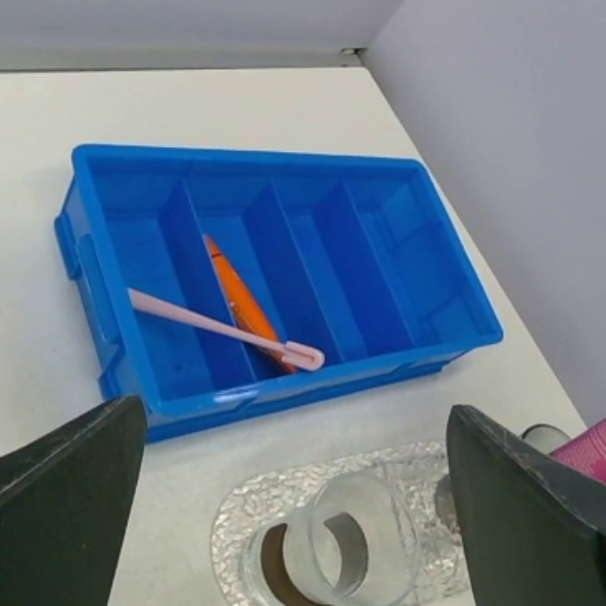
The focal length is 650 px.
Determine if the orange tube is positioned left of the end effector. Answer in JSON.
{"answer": true}

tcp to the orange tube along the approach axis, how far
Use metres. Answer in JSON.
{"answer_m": 0.264}

